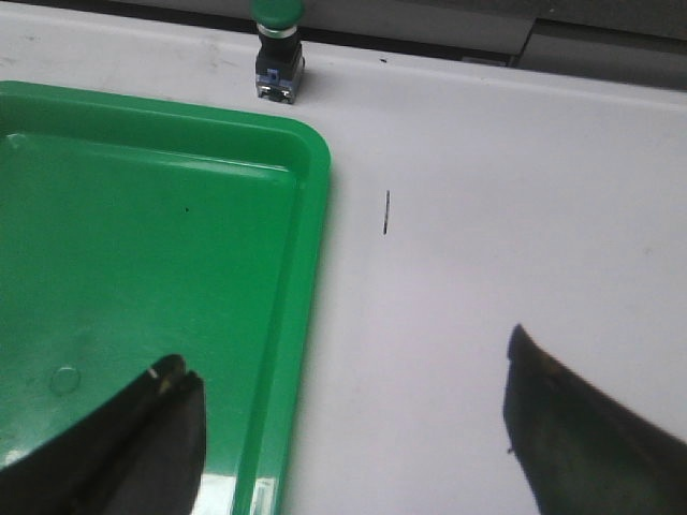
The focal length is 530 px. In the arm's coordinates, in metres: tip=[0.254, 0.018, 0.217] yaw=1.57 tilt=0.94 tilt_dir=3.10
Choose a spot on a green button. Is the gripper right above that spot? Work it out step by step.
Green button: pixel (277, 18)
Going straight down, the gripper lands at: (335, 508)
Error right in the image ≈ -0.041 m
Error up in the image ≈ 0.293 m
Image right, in the arm's axes = (cos(yaw), sin(yaw)) = (cos(1.57), sin(1.57)) = (0.001, 1.000)
Image up, in the arm's axes = (-sin(yaw), cos(yaw)) = (-1.000, 0.001)
Move = error right × image right + error up × image up = -0.041 × (0.001, 1.000) + 0.293 × (-1.000, 0.001) = (-0.293, -0.041) m
Target = tip + move = (0.254, 0.018) + (-0.293, -0.041) = (-0.039, -0.023) m
Distance to move = √((-0.293)² + (-0.041)²) = 0.296 m
Lined up (within 0.02 m)? 0.296 ≥ 0.02, so no
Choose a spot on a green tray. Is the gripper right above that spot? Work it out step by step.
Green tray: pixel (161, 222)
Going straight down, the gripper lands at: (335, 508)
Error right in the image ≈ -0.117 m
Error up in the image ≈ 0.173 m
Image right, in the arm's axes = (cos(yaw), sin(yaw)) = (cos(1.57), sin(1.57)) = (0.001, 1.000)
Image up, in the arm's axes = (-sin(yaw), cos(yaw)) = (-1.000, 0.001)
Move = error right × image right + error up × image up = -0.117 × (0.001, 1.000) + 0.173 × (-1.000, 0.001) = (-0.173, -0.117) m
Target = tip + move = (0.254, 0.018) + (-0.173, -0.117) = (0.081, -0.099) m
Distance to move = √((-0.173)² + (-0.117)²) = 0.209 m
Lined up (within 0.02 m)? 0.209 ≥ 0.02, so no
